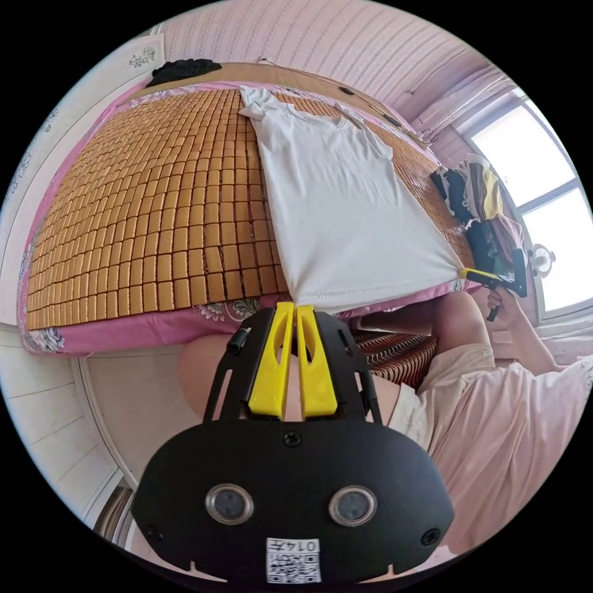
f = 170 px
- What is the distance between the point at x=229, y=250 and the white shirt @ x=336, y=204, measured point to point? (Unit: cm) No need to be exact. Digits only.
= 28
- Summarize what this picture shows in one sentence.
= A white sleeveless top is spread over a bed covered with a brown tiled mat while two black-and-yellow grippers hold its hem.
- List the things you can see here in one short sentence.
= There is a white top, a brown tiled mat, a pink bed cover, a pile of clothes, a window, a seated person and two black-and-yellow grippers.
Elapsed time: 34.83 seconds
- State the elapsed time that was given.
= 34.83 seconds
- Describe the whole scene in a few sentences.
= A person in a pale top and shorts sits beside a bed in a bright room with a window and pinkish striped walls. A white sleeveless top lies on the brown tiled mat covering the bed, with its hem held by yellow-tipped grippers. More clothes are piled near the window, and a black item lies at the far side of the bed.
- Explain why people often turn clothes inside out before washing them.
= It helps protect the outer surface from fading and wear.
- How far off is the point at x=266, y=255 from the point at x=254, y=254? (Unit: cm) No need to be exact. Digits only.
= 2
